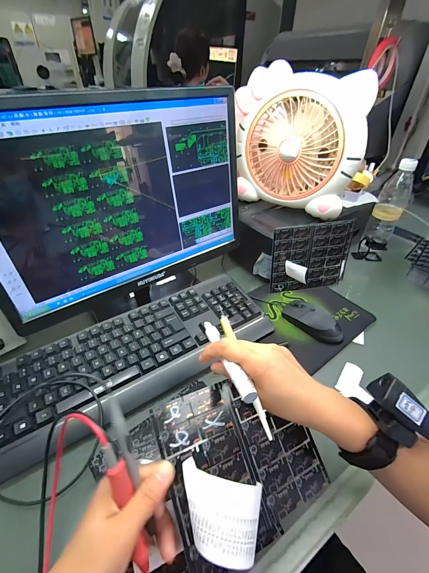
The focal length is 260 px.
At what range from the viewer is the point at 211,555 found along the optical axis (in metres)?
0.213

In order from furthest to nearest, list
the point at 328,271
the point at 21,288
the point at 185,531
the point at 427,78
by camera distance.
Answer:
the point at 427,78 > the point at 328,271 > the point at 21,288 > the point at 185,531

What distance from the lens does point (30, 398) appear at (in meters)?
0.354

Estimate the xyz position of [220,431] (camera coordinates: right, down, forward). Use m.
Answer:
(0.007, 0.152, 0.279)

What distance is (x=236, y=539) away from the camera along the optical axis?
8.63 inches

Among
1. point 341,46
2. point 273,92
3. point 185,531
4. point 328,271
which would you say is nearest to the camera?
point 185,531

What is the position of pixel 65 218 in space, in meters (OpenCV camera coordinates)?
(-0.211, -0.096, 0.376)

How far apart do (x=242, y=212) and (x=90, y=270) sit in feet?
1.137

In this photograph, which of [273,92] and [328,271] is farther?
[328,271]

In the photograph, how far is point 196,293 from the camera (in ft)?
1.691

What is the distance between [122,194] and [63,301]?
7.55 inches

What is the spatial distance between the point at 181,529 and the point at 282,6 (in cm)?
297.9

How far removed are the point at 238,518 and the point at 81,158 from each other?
1.454 ft

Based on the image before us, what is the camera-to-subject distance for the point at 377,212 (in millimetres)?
678

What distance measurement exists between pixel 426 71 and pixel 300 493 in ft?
6.391

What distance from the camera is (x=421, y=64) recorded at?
53.12 inches

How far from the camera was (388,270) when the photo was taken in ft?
2.396

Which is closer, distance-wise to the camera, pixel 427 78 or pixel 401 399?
pixel 401 399

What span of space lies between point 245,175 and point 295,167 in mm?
120

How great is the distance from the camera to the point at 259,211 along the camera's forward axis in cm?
61.5

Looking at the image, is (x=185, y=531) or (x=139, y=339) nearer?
(x=185, y=531)

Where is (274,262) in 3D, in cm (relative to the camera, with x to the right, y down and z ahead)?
(12.4, -5.0, 54.8)

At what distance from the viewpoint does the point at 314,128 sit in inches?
21.61
